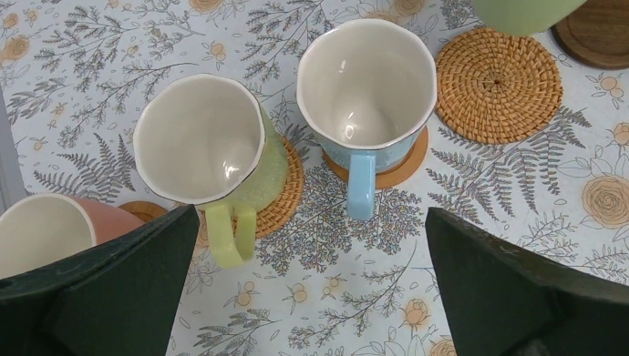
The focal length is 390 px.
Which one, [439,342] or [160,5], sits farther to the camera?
[160,5]

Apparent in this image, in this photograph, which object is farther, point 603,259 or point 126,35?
point 126,35

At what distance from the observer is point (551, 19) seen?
231 millimetres

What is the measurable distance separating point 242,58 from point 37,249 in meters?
0.232

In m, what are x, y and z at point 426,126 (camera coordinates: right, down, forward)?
(0.096, -0.045, 0.335)

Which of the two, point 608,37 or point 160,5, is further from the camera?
point 160,5

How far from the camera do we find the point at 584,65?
32.5 centimetres

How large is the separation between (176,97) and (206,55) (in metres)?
0.155

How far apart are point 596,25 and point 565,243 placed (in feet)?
0.613

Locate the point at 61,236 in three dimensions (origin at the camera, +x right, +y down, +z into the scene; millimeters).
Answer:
(-188, 43, 290)

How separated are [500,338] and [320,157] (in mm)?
262

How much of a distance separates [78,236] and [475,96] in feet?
1.110

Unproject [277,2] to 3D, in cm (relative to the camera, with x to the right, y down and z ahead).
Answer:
(-3.7, -17.5, 38.4)

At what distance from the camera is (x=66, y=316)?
73 millimetres

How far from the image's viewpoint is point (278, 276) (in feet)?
1.080

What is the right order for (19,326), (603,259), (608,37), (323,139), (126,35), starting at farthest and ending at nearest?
(126,35) → (608,37) → (603,259) → (323,139) → (19,326)

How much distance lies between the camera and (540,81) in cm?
32.3

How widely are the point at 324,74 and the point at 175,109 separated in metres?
0.100

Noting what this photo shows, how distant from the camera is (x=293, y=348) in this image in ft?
1.037

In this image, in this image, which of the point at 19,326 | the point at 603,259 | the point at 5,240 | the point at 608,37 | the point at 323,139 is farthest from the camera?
the point at 608,37

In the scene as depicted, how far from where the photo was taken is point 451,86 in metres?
0.334

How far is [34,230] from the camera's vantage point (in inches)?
10.66

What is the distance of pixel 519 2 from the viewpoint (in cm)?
22.3
